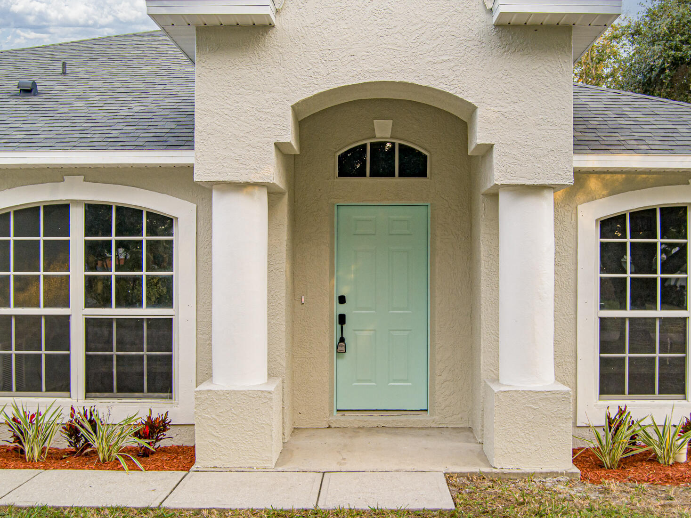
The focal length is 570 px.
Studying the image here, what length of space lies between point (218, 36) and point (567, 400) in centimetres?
443

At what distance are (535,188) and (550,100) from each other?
2.52ft

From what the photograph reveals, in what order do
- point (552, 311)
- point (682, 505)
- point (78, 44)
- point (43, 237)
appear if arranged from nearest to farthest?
1. point (682, 505)
2. point (552, 311)
3. point (43, 237)
4. point (78, 44)

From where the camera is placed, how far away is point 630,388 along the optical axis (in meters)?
5.78

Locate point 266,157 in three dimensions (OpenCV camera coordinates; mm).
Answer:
(-692, -894, 5100)

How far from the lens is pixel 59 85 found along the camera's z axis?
8132 millimetres

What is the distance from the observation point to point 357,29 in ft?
16.6

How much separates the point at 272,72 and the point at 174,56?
527 cm

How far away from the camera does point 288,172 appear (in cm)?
595

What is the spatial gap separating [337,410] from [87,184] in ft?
11.7

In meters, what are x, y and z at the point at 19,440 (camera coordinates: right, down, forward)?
(-3.10, 1.73, 5.56)

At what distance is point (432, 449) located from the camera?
553 centimetres

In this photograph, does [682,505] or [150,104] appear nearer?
[682,505]

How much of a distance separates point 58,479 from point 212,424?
133 cm

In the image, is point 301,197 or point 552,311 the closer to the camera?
point 552,311

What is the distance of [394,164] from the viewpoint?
641cm

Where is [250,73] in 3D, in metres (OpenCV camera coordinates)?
(-0.83, -1.63, 5.11)

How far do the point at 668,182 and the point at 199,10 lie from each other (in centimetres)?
482

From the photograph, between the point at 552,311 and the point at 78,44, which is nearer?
the point at 552,311

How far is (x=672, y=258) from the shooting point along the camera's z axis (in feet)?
19.0

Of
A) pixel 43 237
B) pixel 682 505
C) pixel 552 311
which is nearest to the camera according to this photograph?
pixel 682 505

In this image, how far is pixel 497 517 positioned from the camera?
13.3ft

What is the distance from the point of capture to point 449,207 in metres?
6.30
